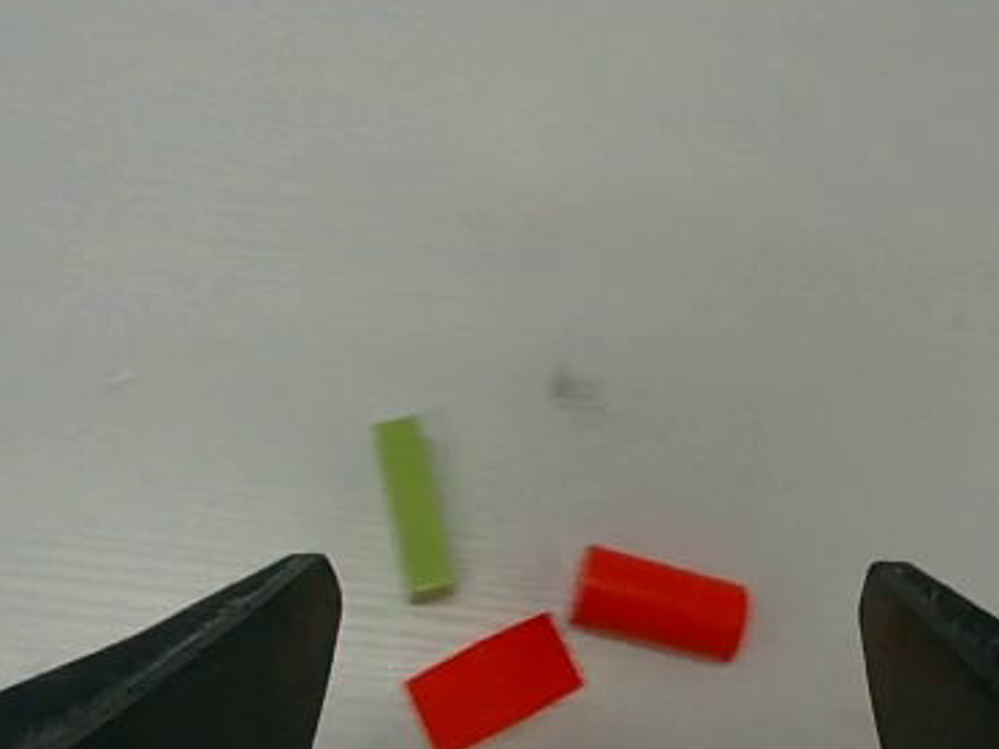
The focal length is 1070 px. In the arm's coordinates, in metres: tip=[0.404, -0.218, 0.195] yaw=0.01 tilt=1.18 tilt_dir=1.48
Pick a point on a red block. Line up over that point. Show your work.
Red block: at (519, 668)
Where the gripper would land: (484, 674)
Error right in the image ≈ 0.010 m
Error up in the image ≈ 0.002 m
Image right, in the arm's axes = (cos(yaw), sin(yaw)) = (cos(0.01), sin(0.01)) = (1.000, 0.010)
Image up, in the arm's axes = (-sin(yaw), cos(yaw)) = (-0.010, 1.000)
Move = error right × image right + error up × image up = 0.010 × (1.000, 0.010) + 0.002 × (-0.010, 1.000) = (0.010, 0.002) m
Goal = tip + move = (0.404, -0.218) + (0.010, 0.002) = (0.414, -0.216) m
Length of the move = √(0.010² + 0.002²) = 0.010 m
Lined up already (within 0.02 m)? 0.010 < 0.02, so yes
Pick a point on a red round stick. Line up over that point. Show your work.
Red round stick: at (644, 601)
Where the gripper would land: (484, 674)
Error right in the image ≈ 0.044 m
Error up in the image ≈ 0.022 m
Image right, in the arm's axes = (cos(yaw), sin(yaw)) = (cos(0.01), sin(0.01)) = (1.000, 0.010)
Image up, in the arm's axes = (-sin(yaw), cos(yaw)) = (-0.010, 1.000)
Move = error right × image right + error up × image up = 0.044 × (1.000, 0.010) + 0.022 × (-0.010, 1.000) = (0.044, 0.022) m
Goal = tip + move = (0.404, -0.218) + (0.044, 0.022) = (0.448, -0.196) m
Length of the move = √(0.044² + 0.022²) = 0.049 m
Lined up already (within 0.02 m)? 0.049 ≥ 0.02, so no
